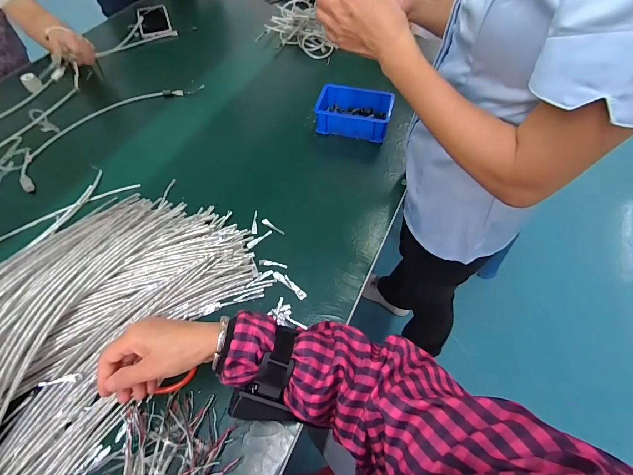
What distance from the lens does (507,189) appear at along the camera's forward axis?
1.111 feet

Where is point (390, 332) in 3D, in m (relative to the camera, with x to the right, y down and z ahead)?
(0.278, 0.357, 1.229)

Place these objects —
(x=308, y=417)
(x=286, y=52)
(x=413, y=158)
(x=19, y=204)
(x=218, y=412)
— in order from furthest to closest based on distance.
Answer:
(x=286, y=52) > (x=19, y=204) > (x=413, y=158) > (x=218, y=412) > (x=308, y=417)

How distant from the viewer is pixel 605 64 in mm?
230

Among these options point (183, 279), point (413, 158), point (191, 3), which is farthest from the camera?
point (191, 3)

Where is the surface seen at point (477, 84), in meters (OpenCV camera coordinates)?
(0.184, -0.176, 0.374)

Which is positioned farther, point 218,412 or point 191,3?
point 191,3

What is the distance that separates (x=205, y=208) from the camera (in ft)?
1.841

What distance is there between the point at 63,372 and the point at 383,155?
1.969ft

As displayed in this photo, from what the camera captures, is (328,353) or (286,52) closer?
(328,353)

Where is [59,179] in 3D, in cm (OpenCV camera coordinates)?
(-54.0, -12.2, 68.4)

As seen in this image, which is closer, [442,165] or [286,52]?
[442,165]

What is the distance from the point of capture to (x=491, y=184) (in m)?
0.347

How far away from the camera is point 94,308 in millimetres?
419

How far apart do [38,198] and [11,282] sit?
311 mm

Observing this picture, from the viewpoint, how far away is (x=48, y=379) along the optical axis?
0.402 meters

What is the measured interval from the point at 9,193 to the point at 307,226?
0.562 metres

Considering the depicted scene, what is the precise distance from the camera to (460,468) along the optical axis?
0.235 meters

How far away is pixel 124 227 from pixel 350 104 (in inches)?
19.58

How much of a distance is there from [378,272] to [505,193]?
96.1cm

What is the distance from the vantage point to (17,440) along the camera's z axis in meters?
0.368

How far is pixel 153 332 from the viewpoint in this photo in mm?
333

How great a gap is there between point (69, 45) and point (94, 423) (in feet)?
2.476
